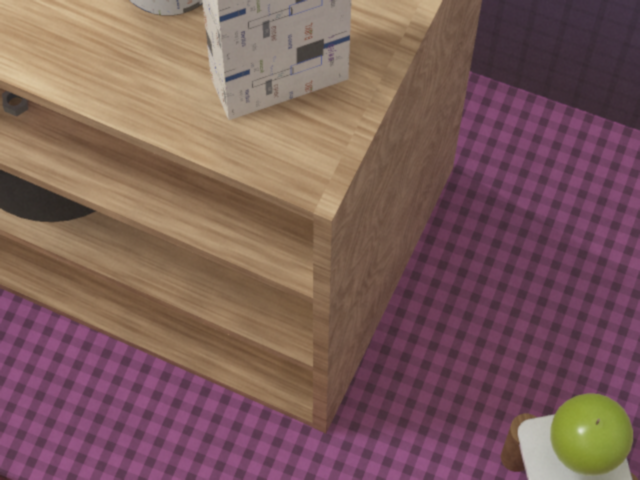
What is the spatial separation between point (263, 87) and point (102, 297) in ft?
1.78

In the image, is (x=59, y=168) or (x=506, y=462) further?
(x=506, y=462)

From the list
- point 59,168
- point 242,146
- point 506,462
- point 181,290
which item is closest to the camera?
point 242,146

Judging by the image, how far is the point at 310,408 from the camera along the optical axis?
65.24 inches

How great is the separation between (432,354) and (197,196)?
0.39 m

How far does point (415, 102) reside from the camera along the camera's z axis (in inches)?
53.13

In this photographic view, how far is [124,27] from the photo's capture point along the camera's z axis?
4.143ft

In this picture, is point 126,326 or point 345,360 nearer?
point 345,360

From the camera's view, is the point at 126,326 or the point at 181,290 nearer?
the point at 181,290

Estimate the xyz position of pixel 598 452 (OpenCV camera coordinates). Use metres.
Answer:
(0.236, 0.180, 1.502)

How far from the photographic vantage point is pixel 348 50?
120.8 cm

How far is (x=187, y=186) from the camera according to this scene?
1.39 m

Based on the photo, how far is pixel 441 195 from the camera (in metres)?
1.76

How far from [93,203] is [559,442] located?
0.45 m

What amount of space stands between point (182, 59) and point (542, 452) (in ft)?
1.74

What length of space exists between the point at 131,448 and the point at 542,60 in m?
0.83

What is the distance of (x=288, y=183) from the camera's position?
1.22 meters

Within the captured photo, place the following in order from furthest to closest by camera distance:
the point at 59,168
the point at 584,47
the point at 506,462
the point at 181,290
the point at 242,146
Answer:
the point at 584,47
the point at 506,462
the point at 181,290
the point at 59,168
the point at 242,146

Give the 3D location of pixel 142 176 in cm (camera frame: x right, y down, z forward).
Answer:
(-14.0, -5.0, 139.5)

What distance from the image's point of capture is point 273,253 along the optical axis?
1370 mm

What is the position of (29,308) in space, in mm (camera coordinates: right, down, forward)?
(-280, 66, 1710)

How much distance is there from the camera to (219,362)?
5.493 ft

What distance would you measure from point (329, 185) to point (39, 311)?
1.890 feet
